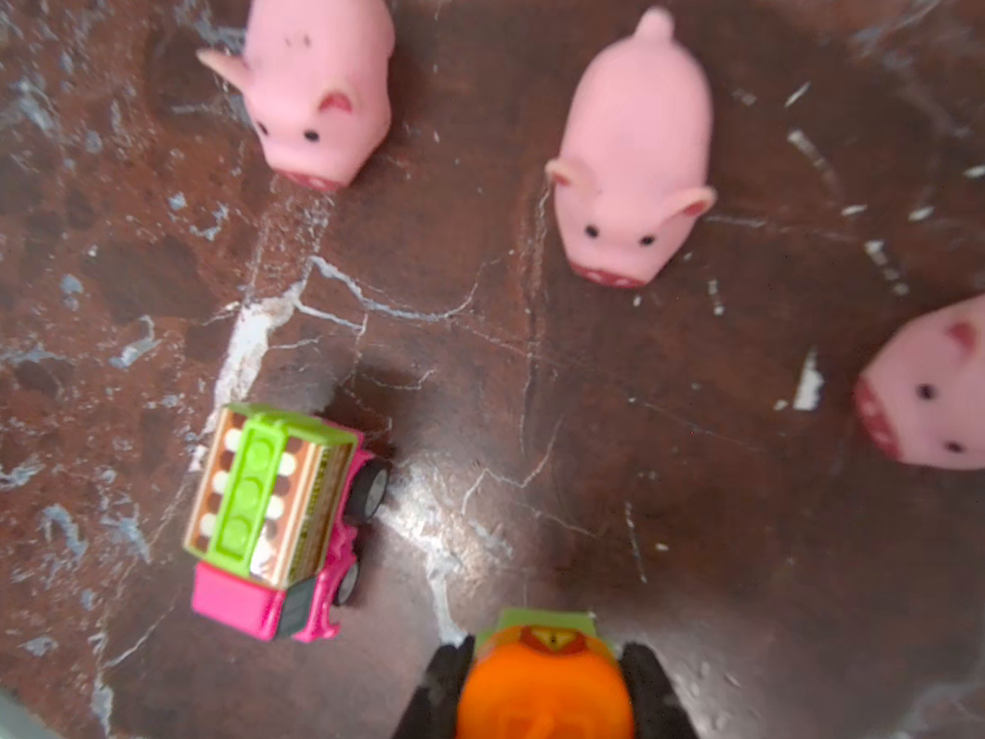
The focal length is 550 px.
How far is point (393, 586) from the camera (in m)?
0.14
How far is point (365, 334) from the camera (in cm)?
14.2
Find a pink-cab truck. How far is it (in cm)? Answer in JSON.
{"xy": [291, 488], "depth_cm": 11.0}
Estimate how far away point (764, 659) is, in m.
0.13
